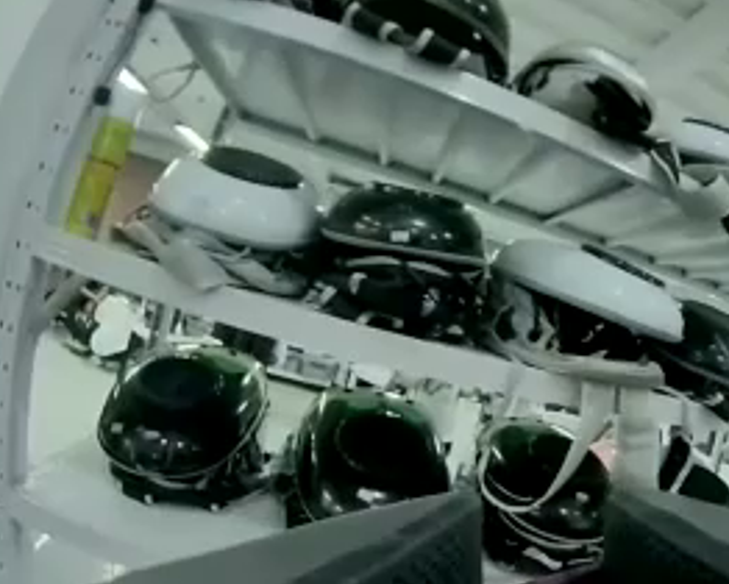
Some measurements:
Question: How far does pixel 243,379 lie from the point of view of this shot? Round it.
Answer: 1.00 m

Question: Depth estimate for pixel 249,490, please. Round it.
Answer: 0.85 m

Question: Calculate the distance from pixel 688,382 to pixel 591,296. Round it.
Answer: 0.33 m

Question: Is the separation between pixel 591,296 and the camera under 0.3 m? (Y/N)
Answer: N

